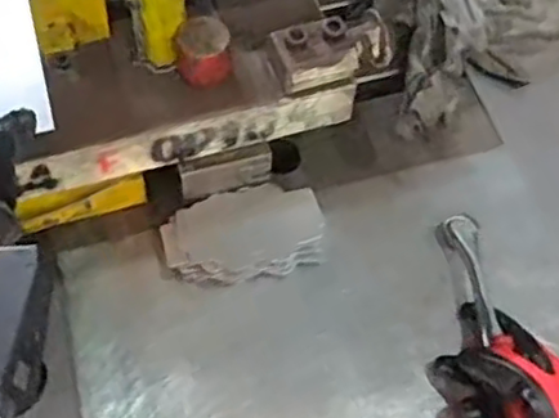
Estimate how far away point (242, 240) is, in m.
0.64
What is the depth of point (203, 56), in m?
0.58
